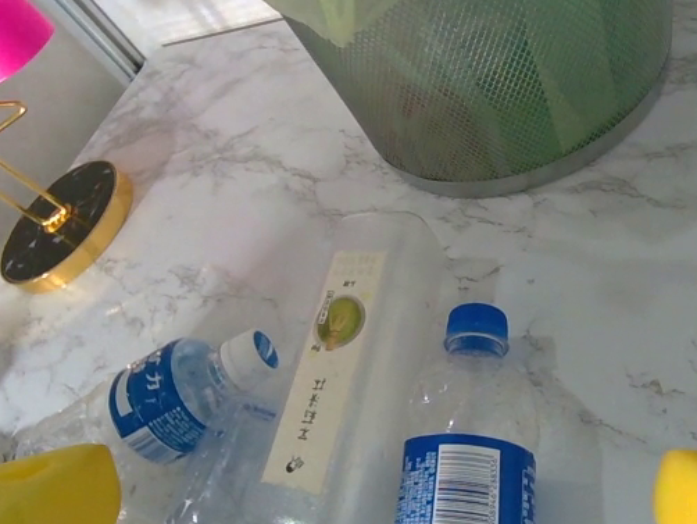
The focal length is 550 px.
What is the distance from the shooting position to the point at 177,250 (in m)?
0.478

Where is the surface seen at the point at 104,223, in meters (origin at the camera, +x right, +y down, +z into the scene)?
(-0.230, -0.037, 0.532)

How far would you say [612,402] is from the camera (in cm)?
24.6

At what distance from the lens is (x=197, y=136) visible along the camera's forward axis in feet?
1.873

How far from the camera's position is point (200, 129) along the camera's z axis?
1.898 feet

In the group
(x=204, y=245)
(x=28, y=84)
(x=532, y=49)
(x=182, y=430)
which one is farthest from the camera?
(x=28, y=84)

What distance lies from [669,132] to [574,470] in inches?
8.01

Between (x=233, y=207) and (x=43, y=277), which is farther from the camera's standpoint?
(x=43, y=277)

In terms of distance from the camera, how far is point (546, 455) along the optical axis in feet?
0.814

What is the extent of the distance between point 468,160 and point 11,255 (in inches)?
19.16

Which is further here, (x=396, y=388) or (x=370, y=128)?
(x=370, y=128)

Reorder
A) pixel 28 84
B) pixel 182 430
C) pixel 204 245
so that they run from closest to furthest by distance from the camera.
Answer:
pixel 182 430 < pixel 204 245 < pixel 28 84

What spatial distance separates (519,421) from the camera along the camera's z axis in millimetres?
222

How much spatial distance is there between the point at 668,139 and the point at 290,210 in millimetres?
267

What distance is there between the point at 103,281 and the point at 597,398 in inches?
16.84

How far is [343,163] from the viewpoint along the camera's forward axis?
0.436 metres

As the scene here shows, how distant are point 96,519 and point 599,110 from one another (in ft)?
0.984

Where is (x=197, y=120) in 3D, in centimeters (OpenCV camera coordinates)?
(-15.9, -15.1, 59.2)

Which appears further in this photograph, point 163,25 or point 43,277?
point 163,25

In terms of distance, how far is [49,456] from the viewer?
0.287 ft

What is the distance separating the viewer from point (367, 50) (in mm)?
270

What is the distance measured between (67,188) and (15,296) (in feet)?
0.402

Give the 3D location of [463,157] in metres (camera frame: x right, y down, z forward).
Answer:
(0.068, -0.062, 0.321)
